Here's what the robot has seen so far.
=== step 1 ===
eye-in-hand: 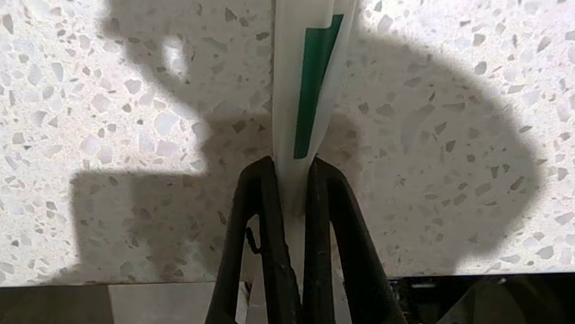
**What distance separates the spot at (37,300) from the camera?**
752 millimetres.

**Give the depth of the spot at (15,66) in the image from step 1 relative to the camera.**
127 millimetres.

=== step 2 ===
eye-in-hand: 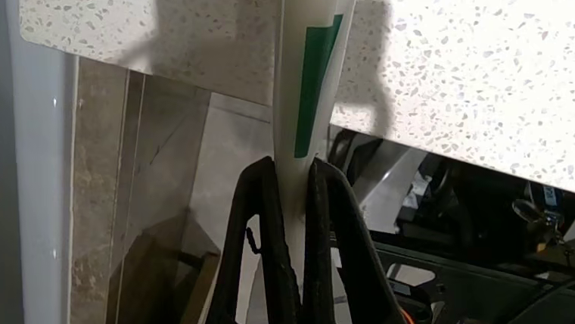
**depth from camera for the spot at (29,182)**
612 millimetres.

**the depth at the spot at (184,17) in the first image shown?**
126 millimetres.

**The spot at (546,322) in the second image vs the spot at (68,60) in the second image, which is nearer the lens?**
The spot at (546,322) in the second image.

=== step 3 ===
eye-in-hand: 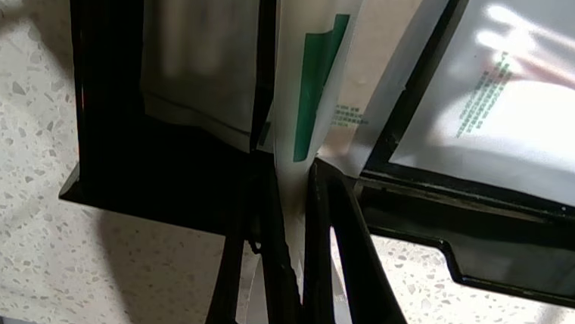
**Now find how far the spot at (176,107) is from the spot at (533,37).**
116 millimetres.

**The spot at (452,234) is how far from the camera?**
175 millimetres.

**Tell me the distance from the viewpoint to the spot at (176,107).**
180 millimetres.

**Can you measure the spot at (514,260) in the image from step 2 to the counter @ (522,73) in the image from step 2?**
171 millimetres.

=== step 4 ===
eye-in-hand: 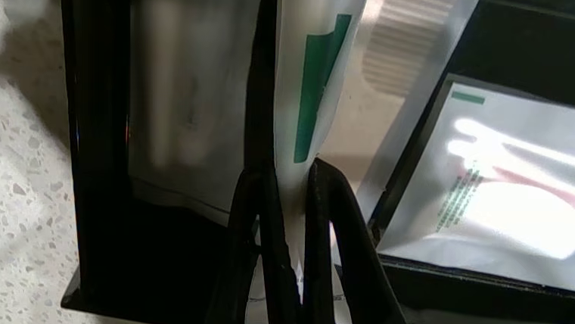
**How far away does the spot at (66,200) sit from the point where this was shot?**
191 millimetres.

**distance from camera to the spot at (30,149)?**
179 millimetres.

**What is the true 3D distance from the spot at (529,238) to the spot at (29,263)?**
202 millimetres.

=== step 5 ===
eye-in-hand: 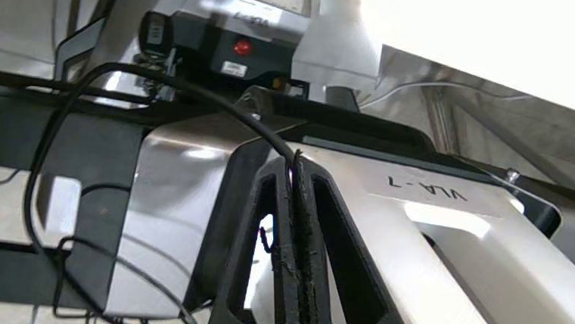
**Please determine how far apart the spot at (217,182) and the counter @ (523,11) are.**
185 millimetres.

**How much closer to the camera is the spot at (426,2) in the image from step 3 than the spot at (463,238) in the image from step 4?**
31 millimetres.

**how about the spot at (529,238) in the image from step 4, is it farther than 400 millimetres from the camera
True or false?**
False.

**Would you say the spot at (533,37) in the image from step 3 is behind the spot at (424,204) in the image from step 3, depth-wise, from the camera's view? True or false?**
False.

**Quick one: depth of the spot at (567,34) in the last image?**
278 millimetres.

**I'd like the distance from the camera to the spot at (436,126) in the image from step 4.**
156 millimetres.

